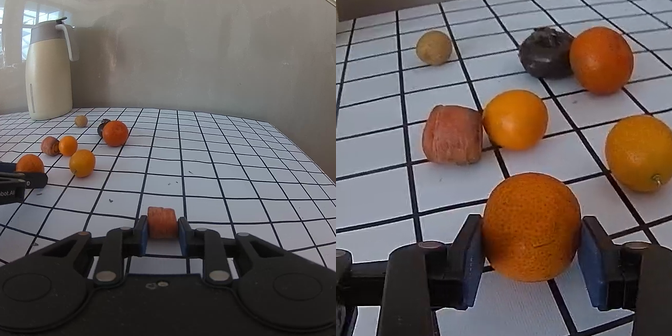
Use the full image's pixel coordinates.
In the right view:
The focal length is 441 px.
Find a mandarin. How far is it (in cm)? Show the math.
Pixel: (532, 227)
Edges: (524, 282), (538, 173)
Apparent size = √((538 - 524)² + (282 - 173)²) = 110 px
Physical size ≈ 3.7 cm
Depth = focal length · physical size / apparent size = 441 · 3.7 / 110 = 14.8 cm
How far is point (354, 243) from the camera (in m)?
0.184
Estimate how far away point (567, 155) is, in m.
0.235
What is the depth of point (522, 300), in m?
0.158
